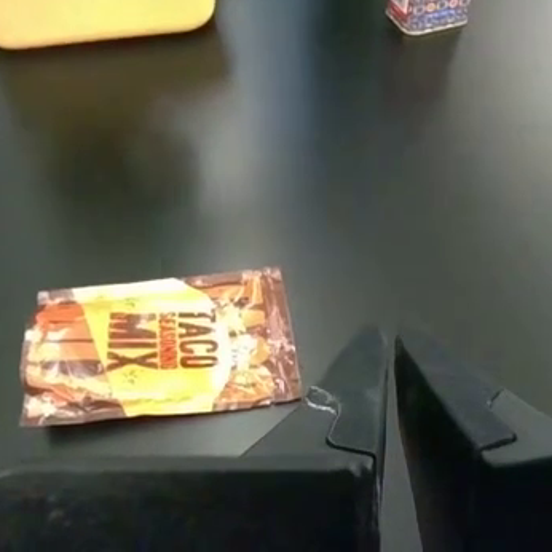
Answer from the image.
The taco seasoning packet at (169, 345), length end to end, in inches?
approx. 4.9 in
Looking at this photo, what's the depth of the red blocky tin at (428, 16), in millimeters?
approx. 440 mm
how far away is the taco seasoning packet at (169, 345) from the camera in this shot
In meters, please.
approx. 0.256 m
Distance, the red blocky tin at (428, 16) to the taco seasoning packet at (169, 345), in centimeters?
approx. 34.7 cm
